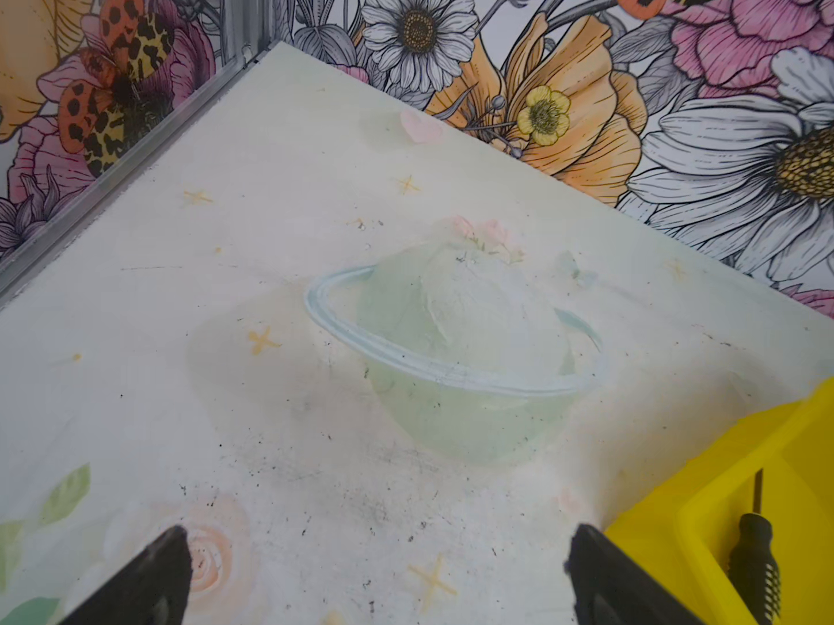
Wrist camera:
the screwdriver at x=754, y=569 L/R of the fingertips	right
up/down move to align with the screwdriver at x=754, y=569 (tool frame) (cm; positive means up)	-16.5
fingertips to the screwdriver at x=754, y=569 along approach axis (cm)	10.5
